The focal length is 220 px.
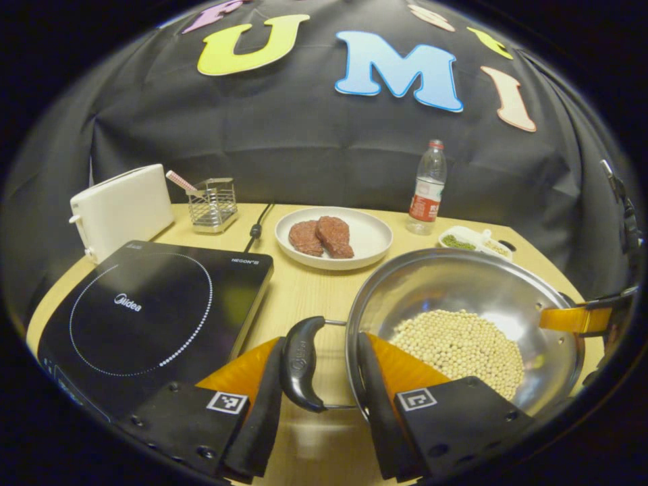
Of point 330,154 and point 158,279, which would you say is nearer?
point 158,279

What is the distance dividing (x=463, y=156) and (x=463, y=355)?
57.6cm

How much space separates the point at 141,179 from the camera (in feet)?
1.039

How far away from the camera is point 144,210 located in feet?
1.133

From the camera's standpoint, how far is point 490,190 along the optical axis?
507 mm

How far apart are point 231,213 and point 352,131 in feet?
1.256

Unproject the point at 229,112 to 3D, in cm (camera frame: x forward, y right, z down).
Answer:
(44.3, -25.1, -40.6)

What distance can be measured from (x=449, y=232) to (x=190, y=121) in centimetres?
77.5

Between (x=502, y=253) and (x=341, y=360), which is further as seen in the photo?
(x=502, y=253)

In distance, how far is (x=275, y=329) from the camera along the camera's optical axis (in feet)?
0.759

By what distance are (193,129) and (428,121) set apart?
0.656 meters

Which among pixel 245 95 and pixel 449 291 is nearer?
pixel 449 291

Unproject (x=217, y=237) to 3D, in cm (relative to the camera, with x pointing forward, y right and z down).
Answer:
(42.1, -22.6, -1.3)

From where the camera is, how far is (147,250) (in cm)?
25.5

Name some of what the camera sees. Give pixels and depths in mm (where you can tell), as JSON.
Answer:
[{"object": "bottle", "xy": [427, 189], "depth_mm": 407}, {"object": "toaster", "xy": [119, 209]}, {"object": "pot", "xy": [466, 317], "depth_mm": 225}]

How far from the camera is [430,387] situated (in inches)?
2.55

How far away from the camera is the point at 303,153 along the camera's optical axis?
0.518m

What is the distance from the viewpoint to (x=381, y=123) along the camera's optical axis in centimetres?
46.5
